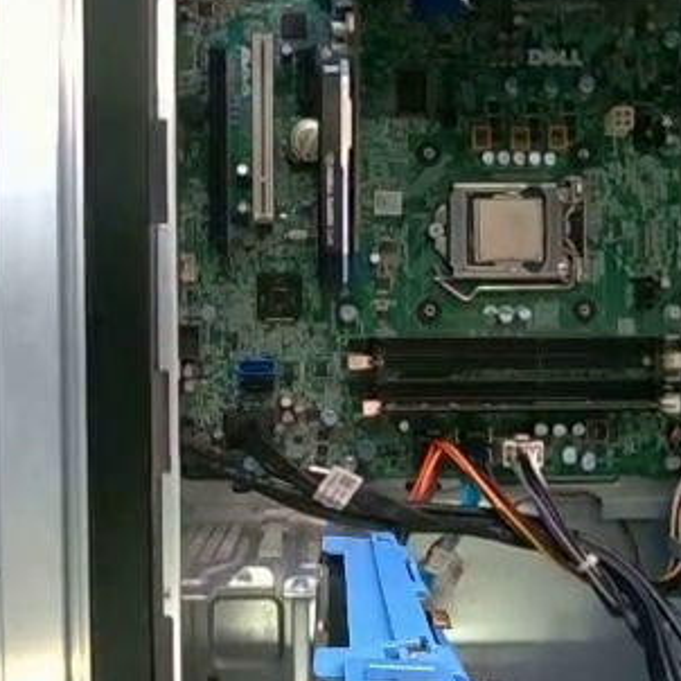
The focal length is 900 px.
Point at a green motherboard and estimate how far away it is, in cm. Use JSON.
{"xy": [506, 271], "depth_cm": 42.0}
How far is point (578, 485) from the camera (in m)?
0.440
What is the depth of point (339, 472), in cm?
34.9
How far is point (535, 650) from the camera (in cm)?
44.7
